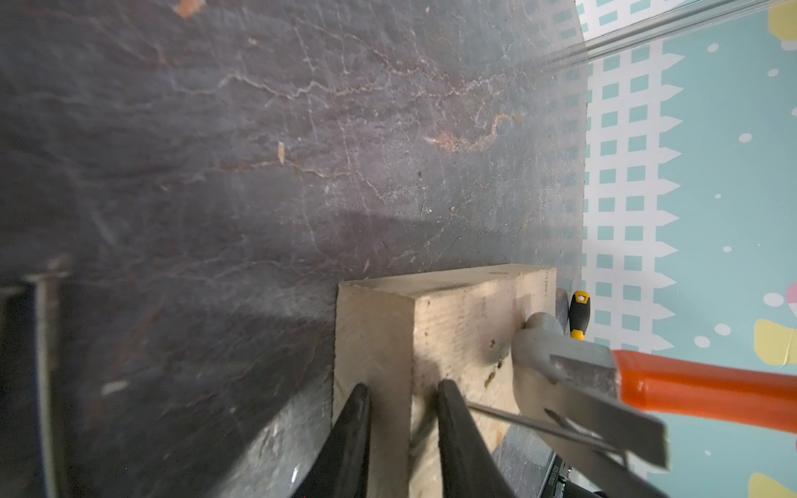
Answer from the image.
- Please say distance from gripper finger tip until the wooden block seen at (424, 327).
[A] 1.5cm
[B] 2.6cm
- [B] 2.6cm
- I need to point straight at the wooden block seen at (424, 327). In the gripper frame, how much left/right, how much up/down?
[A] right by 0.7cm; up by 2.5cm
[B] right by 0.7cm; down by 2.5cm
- [A] right by 0.7cm; up by 2.5cm
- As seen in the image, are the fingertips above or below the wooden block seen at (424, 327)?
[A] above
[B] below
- [B] below
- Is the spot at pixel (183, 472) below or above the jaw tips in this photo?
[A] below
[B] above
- [A] below
